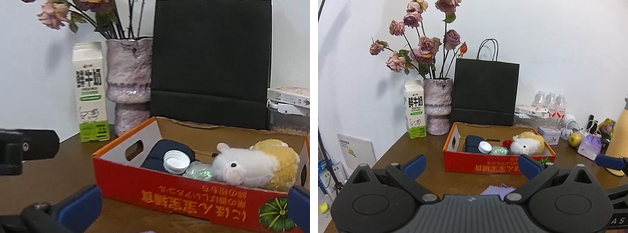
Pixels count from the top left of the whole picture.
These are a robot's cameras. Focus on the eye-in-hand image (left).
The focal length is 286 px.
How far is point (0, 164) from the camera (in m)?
0.12
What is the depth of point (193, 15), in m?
0.55
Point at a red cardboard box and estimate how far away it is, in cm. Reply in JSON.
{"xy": [206, 198], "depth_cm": 37.1}
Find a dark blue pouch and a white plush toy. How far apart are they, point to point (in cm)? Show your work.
Dark blue pouch: at (158, 152), depth ≈ 47.9 cm
White plush toy: at (245, 169), depth ≈ 35.3 cm
Gap in the image plane ≈ 12.5 cm
Depth gap = 47.9 - 35.3 = 12.6 cm
Straight-line distance = √(gap in the image plane² + depth gap²) = √(12.5² + 12.6²) = 17.7 cm
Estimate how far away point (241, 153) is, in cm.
36.8
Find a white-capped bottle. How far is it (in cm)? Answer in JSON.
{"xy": [177, 162], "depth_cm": 44.2}
